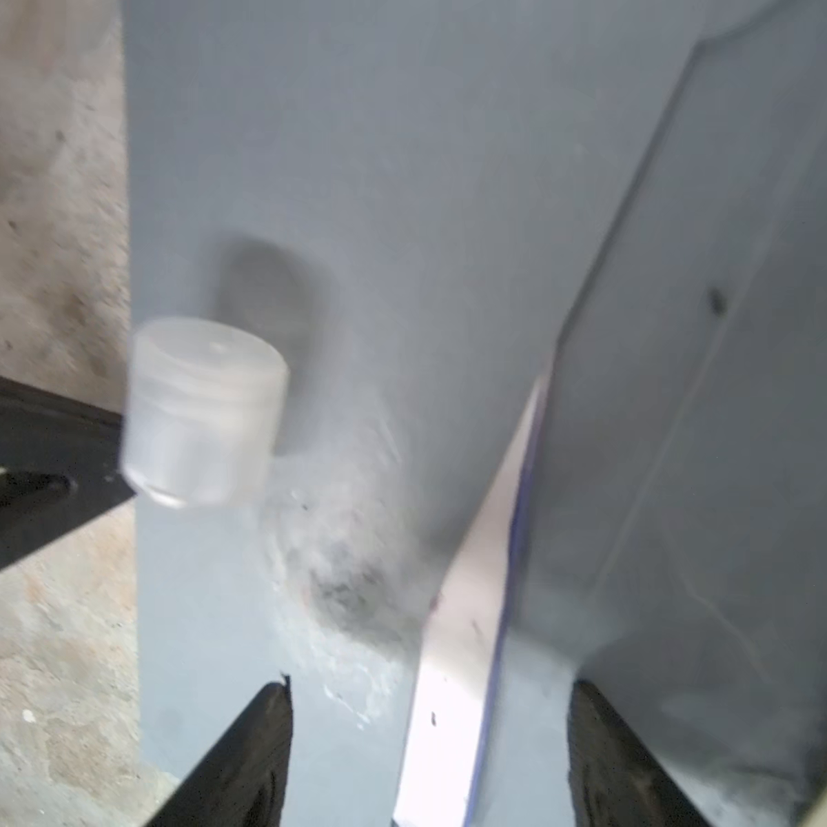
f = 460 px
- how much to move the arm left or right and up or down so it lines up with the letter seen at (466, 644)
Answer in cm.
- Right by 1.2cm, up by 0.7cm
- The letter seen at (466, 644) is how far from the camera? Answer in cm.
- Around 10.0cm
